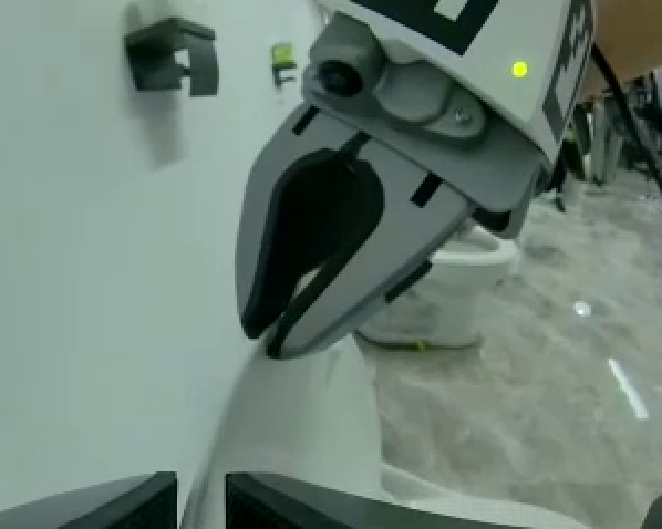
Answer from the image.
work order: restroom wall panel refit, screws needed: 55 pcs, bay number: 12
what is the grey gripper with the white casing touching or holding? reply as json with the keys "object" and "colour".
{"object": "thin sheet-like material", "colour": "white"}
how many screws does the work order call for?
55 pcs
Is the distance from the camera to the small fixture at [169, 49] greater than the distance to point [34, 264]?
yes
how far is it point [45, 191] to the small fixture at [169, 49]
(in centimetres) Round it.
34 cm
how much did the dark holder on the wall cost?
can't tell from the photo
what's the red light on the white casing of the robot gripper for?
the light is yellow-green, not red
